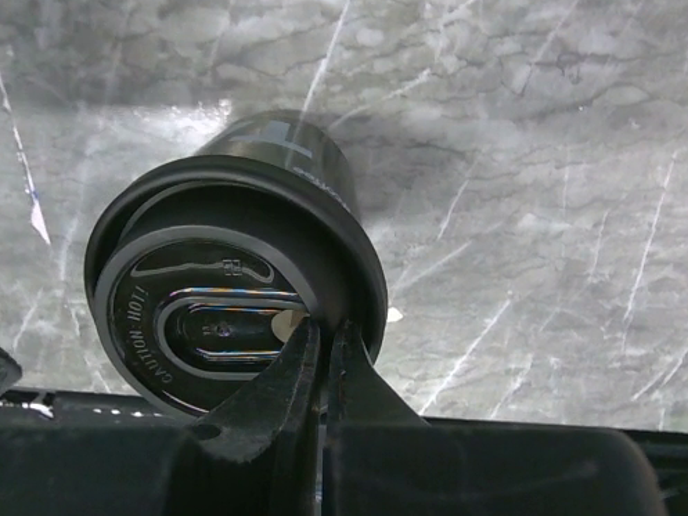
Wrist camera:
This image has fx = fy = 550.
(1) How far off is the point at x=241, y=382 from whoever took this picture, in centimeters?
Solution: 15.5 cm
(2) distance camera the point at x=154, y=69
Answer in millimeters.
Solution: 221 mm
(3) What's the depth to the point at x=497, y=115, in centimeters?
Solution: 22.1 cm
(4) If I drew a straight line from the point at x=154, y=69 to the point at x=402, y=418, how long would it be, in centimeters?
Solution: 19.2 cm
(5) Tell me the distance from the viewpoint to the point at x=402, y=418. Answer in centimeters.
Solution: 8.1 cm
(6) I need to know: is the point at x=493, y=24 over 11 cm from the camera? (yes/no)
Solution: Yes
